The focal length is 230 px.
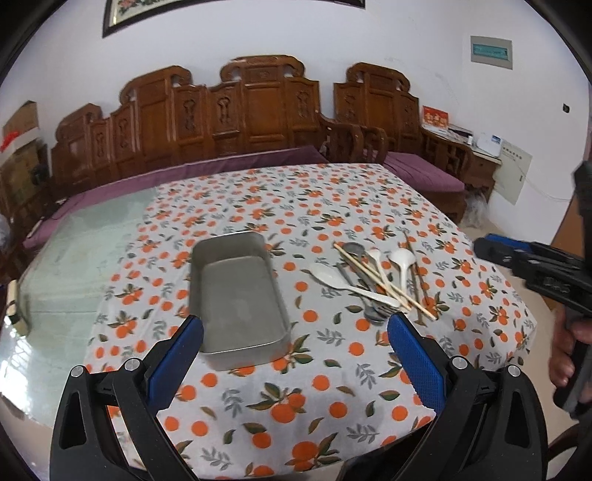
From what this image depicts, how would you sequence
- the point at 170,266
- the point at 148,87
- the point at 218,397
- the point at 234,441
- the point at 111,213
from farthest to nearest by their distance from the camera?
1. the point at 148,87
2. the point at 111,213
3. the point at 170,266
4. the point at 218,397
5. the point at 234,441

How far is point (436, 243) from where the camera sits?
1.484 feet

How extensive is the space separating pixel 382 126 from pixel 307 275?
4.788 feet

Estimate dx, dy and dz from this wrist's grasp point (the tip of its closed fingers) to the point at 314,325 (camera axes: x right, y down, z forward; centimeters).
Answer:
(2.7, 6.8, 17.8)

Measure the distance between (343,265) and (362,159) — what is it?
2.236 ft

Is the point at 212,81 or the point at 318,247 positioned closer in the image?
the point at 318,247

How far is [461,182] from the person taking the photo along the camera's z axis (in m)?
1.033

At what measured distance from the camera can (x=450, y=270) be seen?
38.9cm

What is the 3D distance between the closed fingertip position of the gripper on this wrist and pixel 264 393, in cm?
17.1

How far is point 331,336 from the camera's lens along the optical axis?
0.293 metres

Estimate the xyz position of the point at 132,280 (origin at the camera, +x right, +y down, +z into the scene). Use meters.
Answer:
(-0.317, 0.056, 0.358)

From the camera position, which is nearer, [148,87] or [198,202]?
[198,202]

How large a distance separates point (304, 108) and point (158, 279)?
51.73 inches

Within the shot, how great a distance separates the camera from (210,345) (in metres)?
0.277

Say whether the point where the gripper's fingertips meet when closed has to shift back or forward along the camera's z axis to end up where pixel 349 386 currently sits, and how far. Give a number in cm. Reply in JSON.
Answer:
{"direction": "forward", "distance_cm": 10.7}

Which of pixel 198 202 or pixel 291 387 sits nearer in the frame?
pixel 291 387

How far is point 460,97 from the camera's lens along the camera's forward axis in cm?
125.4

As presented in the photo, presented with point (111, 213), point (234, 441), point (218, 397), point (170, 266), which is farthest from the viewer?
point (111, 213)

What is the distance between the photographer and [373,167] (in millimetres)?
815

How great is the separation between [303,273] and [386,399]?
23.9cm

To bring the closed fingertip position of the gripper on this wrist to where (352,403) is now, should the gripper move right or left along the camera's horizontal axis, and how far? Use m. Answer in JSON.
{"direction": "right", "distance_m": 0.068}

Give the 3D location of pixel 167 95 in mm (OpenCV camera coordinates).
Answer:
(-796, -971, 994)

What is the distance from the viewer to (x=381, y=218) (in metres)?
0.519

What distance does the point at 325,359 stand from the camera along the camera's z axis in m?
0.268

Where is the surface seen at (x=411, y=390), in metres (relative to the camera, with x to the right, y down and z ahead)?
(0.149, 0.178, 0.224)

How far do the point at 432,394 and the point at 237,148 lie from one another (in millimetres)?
1435

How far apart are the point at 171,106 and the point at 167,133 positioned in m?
0.181
